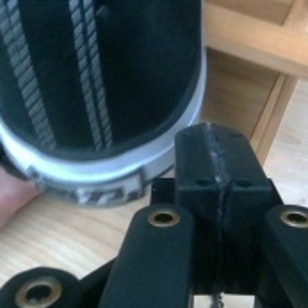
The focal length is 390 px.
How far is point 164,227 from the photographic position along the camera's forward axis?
72 millimetres

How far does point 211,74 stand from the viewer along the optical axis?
412mm

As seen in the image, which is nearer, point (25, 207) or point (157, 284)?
point (157, 284)

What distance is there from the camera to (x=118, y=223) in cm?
33.5

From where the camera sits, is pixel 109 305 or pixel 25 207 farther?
pixel 25 207

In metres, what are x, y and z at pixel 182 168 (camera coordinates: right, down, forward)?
(0.007, 0.003, 0.088)

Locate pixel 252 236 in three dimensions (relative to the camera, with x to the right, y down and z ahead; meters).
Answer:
(0.021, 0.017, 0.081)

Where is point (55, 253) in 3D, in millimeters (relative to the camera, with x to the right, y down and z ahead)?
(-80, 82, 323)

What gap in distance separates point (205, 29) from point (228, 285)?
0.132 m

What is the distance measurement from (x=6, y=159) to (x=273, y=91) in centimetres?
26.4

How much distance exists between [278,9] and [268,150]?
7.43 inches

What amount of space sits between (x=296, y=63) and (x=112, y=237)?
21.6cm

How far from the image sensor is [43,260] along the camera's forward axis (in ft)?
1.053

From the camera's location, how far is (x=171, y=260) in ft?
0.206

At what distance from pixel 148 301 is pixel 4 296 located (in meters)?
0.021

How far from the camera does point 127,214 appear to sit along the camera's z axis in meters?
0.338

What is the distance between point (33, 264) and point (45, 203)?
5.2cm

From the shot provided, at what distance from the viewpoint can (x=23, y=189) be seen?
0.972ft

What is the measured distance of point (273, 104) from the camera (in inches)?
14.96

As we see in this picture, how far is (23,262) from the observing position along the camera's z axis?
0.321m
